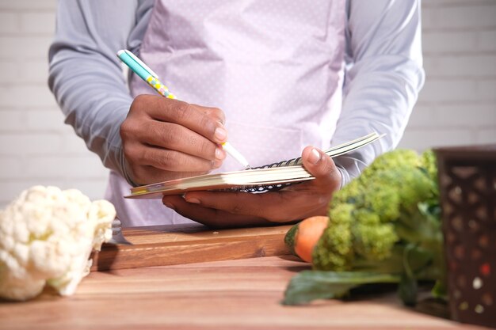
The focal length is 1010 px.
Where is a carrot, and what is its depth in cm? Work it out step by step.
Location: (309, 236)
Edges: (299, 256), (319, 215)
Size in pixels = sqrt((319 - 299)^2 + (256 - 215)^2) = 46 px
True size: about 3.2 cm
Depth = focal length * true size / size in pixels = 1010 * 3.2 / 46 = 70.3 cm
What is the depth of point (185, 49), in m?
1.15
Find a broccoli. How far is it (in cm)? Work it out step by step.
Location: (383, 227)
Edges: (289, 303), (435, 159)
Size in pixels = sqrt((435 - 289)^2 + (303 - 159)^2) = 205 px
True size: about 12.5 cm
Depth = focal length * true size / size in pixels = 1010 * 12.5 / 205 = 61.6 cm
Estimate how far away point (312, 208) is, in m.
0.94
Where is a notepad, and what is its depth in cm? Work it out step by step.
Location: (246, 176)
Edges: (127, 197), (382, 135)
Size in pixels = sqrt((382 - 127)^2 + (197 - 135)^2) = 262 px
True size: about 21.2 cm
Depth = focal length * true size / size in pixels = 1010 * 21.2 / 262 = 81.7 cm
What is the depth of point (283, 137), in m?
1.14
